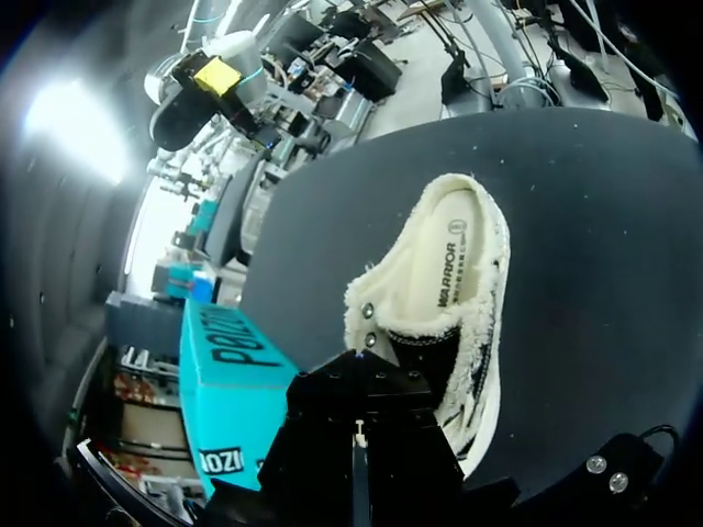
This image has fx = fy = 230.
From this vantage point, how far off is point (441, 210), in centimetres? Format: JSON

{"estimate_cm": 18}

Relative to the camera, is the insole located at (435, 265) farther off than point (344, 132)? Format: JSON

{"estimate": false}

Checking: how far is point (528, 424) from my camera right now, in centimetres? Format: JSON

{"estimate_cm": 11}

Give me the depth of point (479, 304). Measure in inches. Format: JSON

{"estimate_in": 3}

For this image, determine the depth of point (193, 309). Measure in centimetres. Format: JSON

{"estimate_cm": 40}

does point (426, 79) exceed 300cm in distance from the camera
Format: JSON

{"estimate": false}

